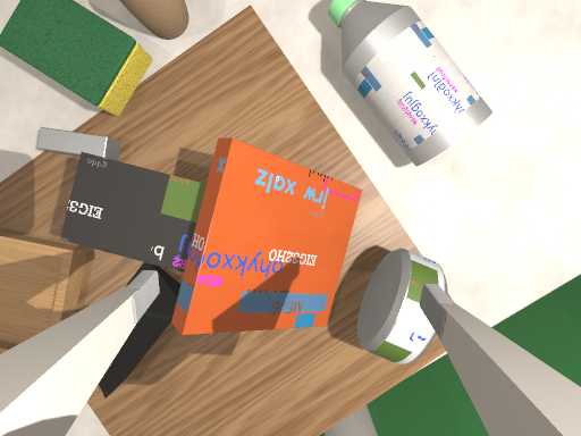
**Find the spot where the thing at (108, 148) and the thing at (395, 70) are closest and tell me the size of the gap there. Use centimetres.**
21

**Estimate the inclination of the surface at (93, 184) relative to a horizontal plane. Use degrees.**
0

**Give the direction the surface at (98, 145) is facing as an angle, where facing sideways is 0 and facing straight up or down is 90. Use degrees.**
90

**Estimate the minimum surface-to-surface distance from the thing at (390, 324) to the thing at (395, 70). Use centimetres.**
7

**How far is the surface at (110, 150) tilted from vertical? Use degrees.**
2

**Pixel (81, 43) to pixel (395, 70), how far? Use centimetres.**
25

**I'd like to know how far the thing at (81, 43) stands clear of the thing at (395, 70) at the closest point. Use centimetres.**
16

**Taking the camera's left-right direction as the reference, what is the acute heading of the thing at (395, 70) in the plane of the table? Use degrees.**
52

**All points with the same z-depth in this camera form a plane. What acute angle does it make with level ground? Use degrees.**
2

